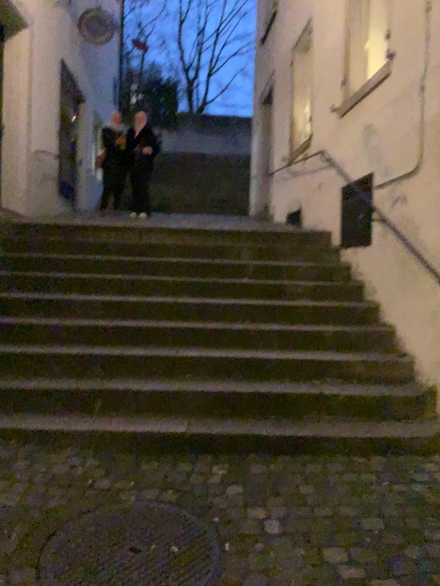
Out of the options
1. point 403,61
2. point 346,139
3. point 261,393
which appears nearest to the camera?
point 261,393

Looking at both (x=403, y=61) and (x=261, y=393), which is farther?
(x=403, y=61)

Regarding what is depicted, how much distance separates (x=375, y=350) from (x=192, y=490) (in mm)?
1887

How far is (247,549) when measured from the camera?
6.56ft

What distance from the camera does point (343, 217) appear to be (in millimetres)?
4691

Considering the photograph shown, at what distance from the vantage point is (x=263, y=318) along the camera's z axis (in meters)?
4.00

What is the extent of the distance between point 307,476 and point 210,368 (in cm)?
117

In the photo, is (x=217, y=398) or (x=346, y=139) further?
(x=346, y=139)

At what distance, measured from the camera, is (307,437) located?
2.93 meters

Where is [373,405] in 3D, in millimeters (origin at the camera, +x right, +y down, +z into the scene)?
(996, 766, 3154)

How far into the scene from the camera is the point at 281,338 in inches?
147

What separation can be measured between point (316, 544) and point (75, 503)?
111cm

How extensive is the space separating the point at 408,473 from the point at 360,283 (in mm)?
2006

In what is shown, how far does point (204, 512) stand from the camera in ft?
7.43

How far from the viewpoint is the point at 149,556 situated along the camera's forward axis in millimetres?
1947

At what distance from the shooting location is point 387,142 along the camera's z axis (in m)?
3.77

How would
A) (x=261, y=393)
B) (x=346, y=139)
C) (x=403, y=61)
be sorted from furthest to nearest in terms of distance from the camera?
(x=346, y=139)
(x=403, y=61)
(x=261, y=393)

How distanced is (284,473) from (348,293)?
2.16 m

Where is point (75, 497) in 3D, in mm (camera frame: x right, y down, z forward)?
(-686, 1006, 2338)

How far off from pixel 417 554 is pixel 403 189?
7.86 feet

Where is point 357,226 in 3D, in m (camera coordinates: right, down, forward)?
(1.23, -0.53, 4.34)

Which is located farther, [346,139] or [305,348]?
[346,139]

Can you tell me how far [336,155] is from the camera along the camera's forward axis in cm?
495
